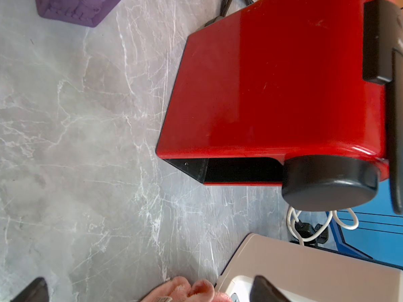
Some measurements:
Operator: quick check: the spot at pixel x=203, y=275 or the spot at pixel x=298, y=113 closer to cam?
A. the spot at pixel x=298, y=113 B. the spot at pixel x=203, y=275
Robot: A
Operator: Which object, the red machine at x=272, y=85 or the spot at pixel x=42, y=273, has more distance to the camera?
A. the spot at pixel x=42, y=273 B. the red machine at x=272, y=85
Robot: B
Operator: How far from the camera would you say the spot at pixel x=378, y=204 is?
A. 495 millimeters B. 207 millimeters C. 320 millimeters D. 766 millimeters
Robot: D
Operator: distance from camera to the spot at pixel x=381, y=201?
A. 213 millimeters B. 755 millimeters C. 401 millimeters D. 1424 millimeters
Robot: B
